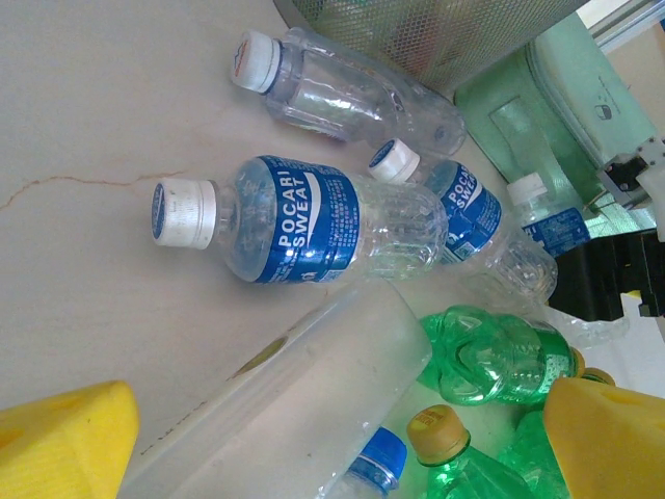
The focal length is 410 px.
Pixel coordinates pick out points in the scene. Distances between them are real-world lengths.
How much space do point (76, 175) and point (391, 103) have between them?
19.2cm

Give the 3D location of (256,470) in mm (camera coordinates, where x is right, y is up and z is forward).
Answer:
(-27, -77, 141)

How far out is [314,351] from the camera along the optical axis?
17.2 cm

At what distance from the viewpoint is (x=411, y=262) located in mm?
235

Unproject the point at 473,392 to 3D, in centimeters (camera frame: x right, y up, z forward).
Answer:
(8.2, -8.3, 23.6)

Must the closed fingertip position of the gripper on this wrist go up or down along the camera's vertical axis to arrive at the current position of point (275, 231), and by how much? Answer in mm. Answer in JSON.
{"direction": "up", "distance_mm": 42}

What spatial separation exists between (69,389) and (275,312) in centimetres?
10.1

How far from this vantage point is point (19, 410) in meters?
0.078

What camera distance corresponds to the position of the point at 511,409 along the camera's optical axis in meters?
0.318

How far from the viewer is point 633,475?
0.217ft

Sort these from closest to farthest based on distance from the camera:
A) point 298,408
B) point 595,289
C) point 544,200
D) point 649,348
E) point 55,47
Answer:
point 298,408, point 55,47, point 595,289, point 544,200, point 649,348

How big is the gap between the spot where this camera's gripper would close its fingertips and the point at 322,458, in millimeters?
77

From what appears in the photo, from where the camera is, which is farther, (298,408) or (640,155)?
(640,155)

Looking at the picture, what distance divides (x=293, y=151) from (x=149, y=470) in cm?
20.1

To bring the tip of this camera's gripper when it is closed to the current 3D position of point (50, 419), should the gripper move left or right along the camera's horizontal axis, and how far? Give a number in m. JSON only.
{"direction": "left", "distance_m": 0.053}

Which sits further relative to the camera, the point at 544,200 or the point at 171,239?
the point at 544,200

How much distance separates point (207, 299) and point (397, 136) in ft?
0.549

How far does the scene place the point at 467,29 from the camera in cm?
27.6

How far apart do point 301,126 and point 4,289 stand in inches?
7.17

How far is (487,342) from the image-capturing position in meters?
0.240

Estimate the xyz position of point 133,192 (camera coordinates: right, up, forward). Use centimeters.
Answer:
(-9.9, 2.8, 20.3)

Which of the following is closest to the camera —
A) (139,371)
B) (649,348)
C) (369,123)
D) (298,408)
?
(298,408)

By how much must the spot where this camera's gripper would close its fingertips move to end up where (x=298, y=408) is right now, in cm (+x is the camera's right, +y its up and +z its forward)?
(-1.5, -2.7, 6.4)

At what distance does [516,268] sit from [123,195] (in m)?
0.256

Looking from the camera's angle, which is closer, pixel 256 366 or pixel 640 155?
pixel 256 366

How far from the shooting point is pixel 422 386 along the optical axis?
0.271 metres

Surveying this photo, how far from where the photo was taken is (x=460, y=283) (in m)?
0.328
